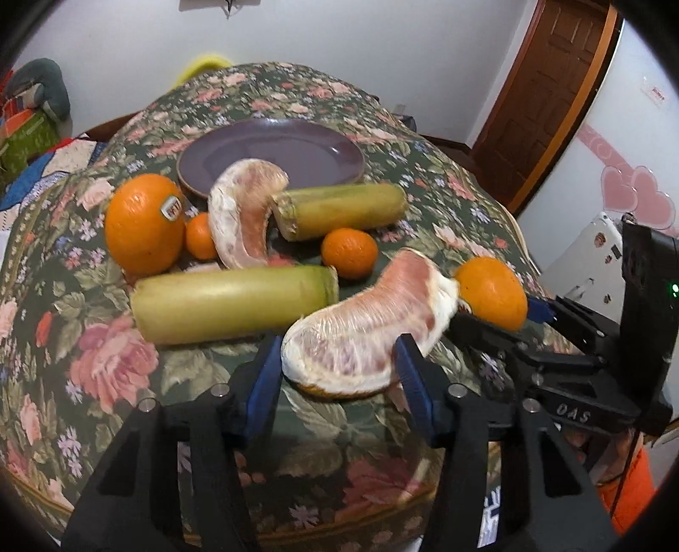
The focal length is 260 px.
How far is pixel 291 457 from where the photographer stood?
0.305 feet

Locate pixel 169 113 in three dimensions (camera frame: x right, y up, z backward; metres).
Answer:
(-0.342, 0.321, -0.364)

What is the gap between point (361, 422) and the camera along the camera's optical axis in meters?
0.112

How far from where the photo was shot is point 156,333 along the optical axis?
101 millimetres

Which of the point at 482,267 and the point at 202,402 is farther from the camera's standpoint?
the point at 482,267

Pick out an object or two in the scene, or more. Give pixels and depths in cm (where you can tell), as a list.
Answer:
- wooden door (547, 85)
- peeled pomelo wedge (364, 327): 11.6 cm
- purple plate (271, 153): 25.9 cm

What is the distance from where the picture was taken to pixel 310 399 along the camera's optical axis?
0.117 m

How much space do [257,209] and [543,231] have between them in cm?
139.8

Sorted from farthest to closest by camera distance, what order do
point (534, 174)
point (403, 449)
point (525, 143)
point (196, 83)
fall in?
point (525, 143), point (534, 174), point (196, 83), point (403, 449)

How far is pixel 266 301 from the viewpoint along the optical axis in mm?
121

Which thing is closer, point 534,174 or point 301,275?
point 301,275

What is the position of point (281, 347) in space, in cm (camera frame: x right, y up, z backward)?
(-2.6, -3.3, -11.3)

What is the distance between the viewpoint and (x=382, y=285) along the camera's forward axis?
0.135 m

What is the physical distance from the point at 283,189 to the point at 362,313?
0.399 ft

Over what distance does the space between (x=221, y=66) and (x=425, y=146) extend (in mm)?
1276

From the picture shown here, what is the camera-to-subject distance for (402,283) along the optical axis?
133mm

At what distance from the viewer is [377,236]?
21.1 centimetres

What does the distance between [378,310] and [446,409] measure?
6.0 cm
